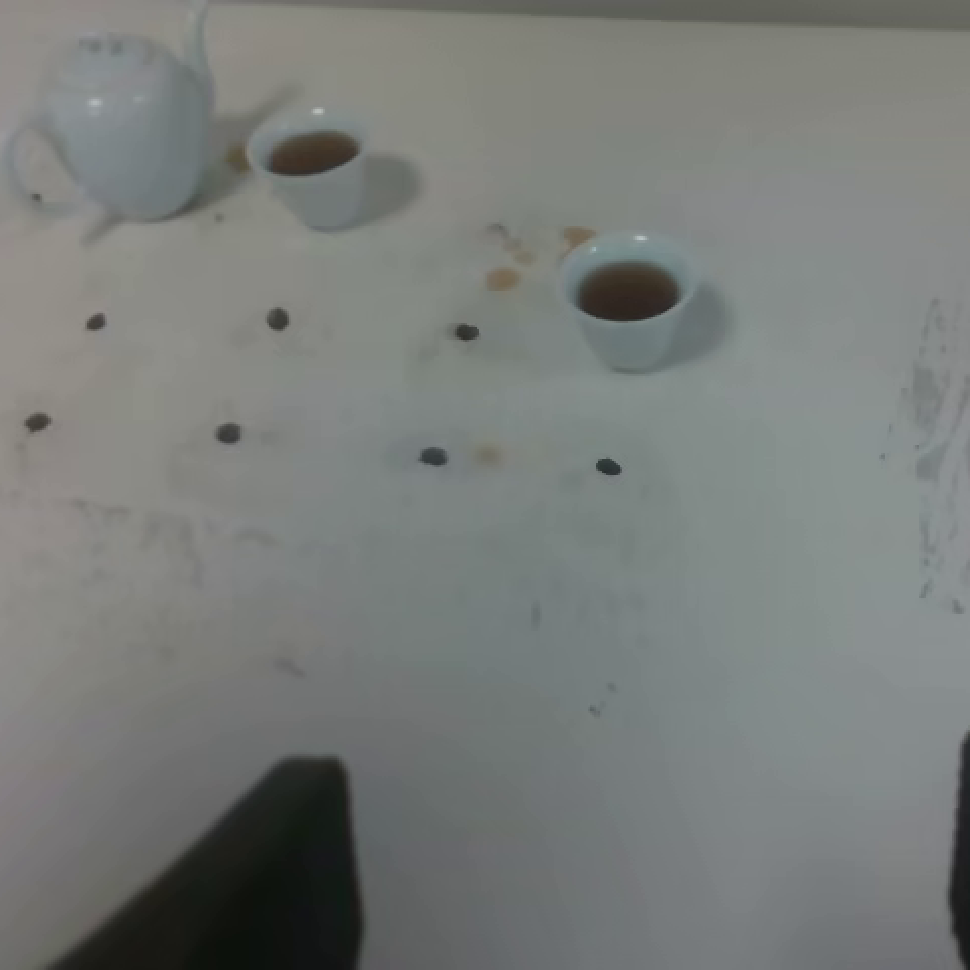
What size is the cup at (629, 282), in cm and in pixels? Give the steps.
Physical span: about 5.6 cm
Edge pixels: (601, 235), (668, 348)
Span in the image = sqrt((668 - 601)^2 + (348 - 235)^2) = 131 px
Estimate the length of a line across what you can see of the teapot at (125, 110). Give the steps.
Physical span: about 8.0 cm
Edge pixels: (35, 110), (211, 110)
Span in the image = 211 - 35 = 176 px
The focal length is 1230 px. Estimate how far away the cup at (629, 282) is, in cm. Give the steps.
Distance = focal length * physical span / span in the image = 1230 * 5.6 / 131 = 52.6 cm
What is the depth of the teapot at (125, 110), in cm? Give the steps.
Distance = focal length * physical span / span in the image = 1230 * 8.0 / 176 = 55.9 cm
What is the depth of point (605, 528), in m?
0.472
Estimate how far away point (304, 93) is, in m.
0.699
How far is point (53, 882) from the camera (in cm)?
39.3
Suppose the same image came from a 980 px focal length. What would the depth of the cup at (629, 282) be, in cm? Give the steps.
Distance = focal length * physical span / span in the image = 980 * 5.6 / 131 = 41.9 cm
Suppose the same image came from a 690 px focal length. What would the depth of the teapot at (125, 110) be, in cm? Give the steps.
Distance = focal length * physical span / span in the image = 690 * 8.0 / 176 = 31.4 cm
